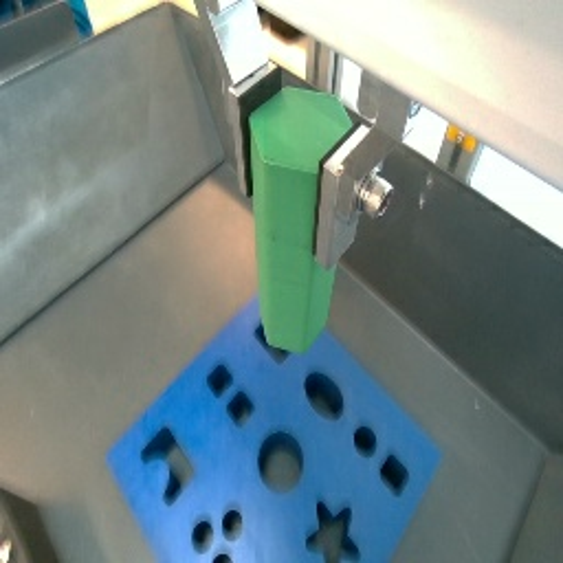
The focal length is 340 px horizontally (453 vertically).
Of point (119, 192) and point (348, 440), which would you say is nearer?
point (348, 440)

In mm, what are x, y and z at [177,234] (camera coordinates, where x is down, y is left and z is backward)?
(-54, 150, -525)

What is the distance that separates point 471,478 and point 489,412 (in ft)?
0.218

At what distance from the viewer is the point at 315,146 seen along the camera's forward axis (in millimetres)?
120

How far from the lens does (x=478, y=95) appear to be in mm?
63

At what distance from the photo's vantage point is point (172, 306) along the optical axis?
46.6 cm

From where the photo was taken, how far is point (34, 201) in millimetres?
452

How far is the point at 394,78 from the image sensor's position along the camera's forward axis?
0.074 meters

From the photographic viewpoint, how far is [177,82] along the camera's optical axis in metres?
0.528

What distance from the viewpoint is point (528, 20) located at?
56mm

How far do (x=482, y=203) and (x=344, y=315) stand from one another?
0.641 ft

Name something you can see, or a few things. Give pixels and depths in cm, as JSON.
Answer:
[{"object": "peg", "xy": [293, 243], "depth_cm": 13.7}]

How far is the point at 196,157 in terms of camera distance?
564mm

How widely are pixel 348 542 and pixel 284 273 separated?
0.243m

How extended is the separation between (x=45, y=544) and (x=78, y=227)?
0.296 metres

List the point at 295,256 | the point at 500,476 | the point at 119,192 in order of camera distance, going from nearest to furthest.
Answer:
the point at 295,256
the point at 500,476
the point at 119,192

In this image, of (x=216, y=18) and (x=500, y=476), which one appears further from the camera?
(x=500, y=476)

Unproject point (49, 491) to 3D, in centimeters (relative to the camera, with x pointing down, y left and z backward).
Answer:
(16.9, 24.1, -36.3)
